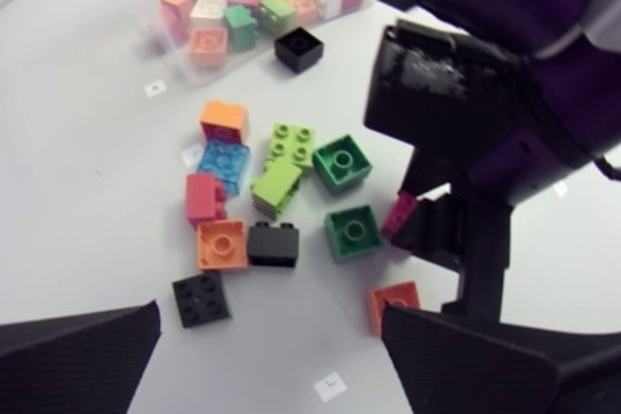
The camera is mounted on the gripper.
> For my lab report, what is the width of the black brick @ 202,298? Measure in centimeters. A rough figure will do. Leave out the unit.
3
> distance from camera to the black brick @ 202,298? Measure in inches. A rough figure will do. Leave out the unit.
9
